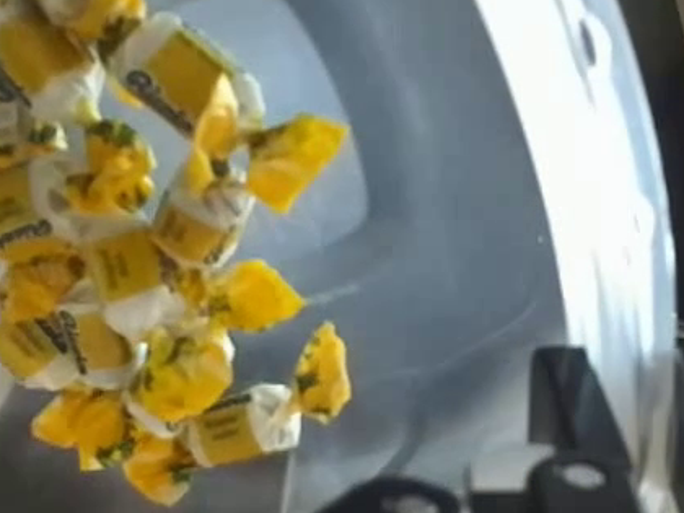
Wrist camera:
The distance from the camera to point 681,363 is 16.1 centimetres.
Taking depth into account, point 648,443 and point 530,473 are 3.9 centimetres apart.
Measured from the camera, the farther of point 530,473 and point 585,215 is point 585,215.
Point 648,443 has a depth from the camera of 16.2 centimetres.
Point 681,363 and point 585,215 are 2.4 centimetres apart.
